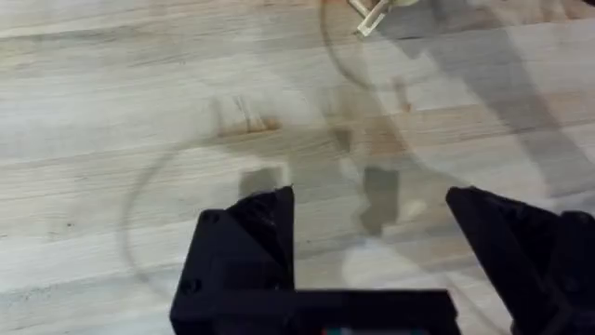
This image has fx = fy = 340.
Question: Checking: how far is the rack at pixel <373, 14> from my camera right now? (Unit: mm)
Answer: About 396 millimeters

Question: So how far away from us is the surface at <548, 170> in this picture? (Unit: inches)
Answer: About 17.3 inches

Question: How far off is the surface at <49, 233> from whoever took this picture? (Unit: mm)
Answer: About 379 millimeters

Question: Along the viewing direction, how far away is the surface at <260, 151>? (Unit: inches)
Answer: About 15.8 inches

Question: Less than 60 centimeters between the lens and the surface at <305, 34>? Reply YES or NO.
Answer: YES

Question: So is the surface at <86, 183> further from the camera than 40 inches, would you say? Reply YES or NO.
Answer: NO

